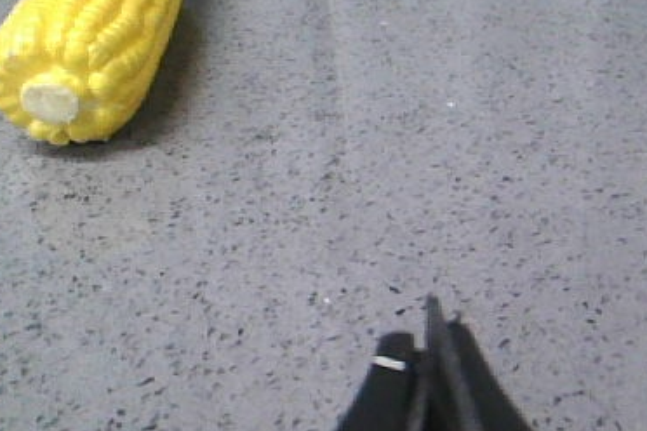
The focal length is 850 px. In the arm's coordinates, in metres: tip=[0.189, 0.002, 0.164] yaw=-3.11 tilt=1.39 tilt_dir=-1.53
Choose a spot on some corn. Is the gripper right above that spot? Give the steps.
Corn: pixel (73, 58)
Spot straight below the gripper: below the picture
Gap right in the picture ≈ -0.110 m
Gap up in the picture ≈ 0.163 m
Picture right, in the arm's axes = (cos(yaw), sin(yaw)) = (cos(-3.11), sin(-3.11)) = (-1.000, -0.032)
Picture up, in the arm's axes = (-sin(yaw), cos(yaw)) = (0.032, -1.000)
Move = gap right × picture right + gap up × picture up = -0.110 × (-1.000, -0.032) + 0.163 × (0.032, -1.000) = (0.115, -0.159) m
Goal = tip + move = (0.189, 0.002) + (0.115, -0.159) = (0.304, -0.157) m
Length of the move = √(0.115² + (-0.159)²) = 0.196 m
Lined up (within 0.02 m)? 0.196 ≥ 0.02, so no
